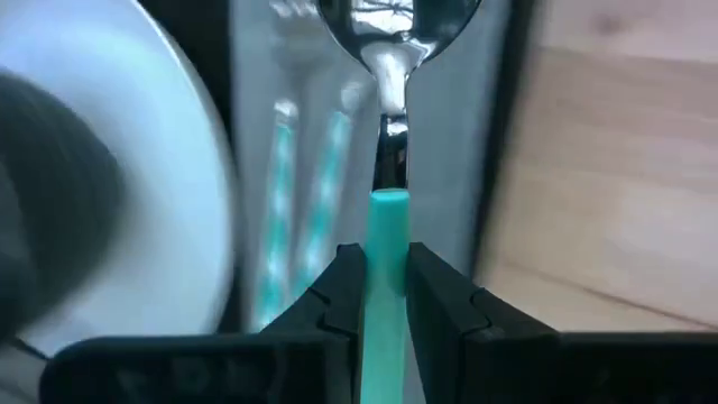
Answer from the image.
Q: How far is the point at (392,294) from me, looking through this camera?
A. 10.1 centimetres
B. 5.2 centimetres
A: A
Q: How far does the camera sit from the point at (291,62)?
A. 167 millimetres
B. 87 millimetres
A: A
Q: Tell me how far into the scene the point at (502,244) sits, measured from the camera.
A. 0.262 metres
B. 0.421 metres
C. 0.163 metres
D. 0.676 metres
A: C
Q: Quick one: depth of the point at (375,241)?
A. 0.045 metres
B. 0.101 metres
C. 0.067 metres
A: B
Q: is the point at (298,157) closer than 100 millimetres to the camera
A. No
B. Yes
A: A
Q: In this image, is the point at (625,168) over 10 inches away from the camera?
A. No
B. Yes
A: A
